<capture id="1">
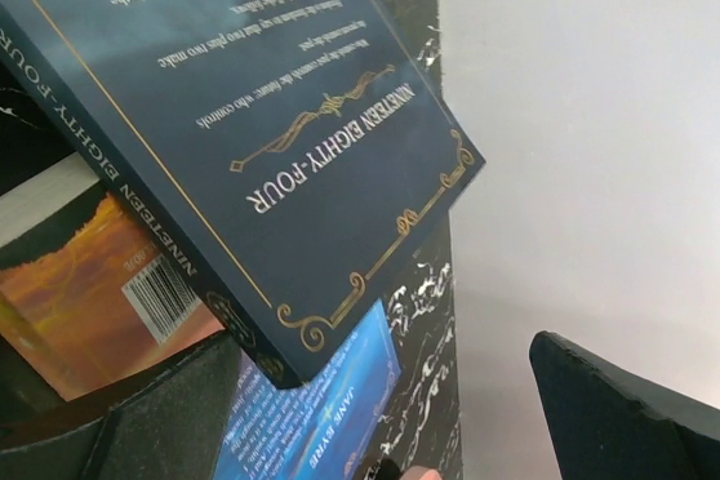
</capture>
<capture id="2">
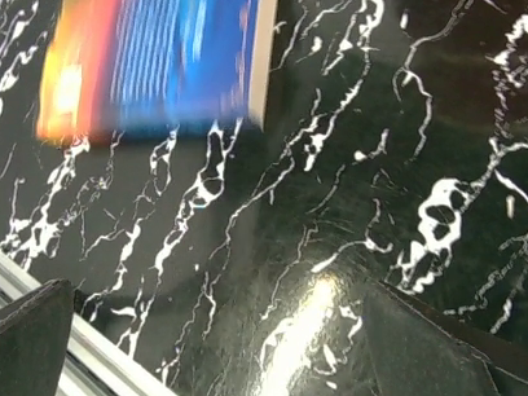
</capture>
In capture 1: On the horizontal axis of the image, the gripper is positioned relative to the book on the right.
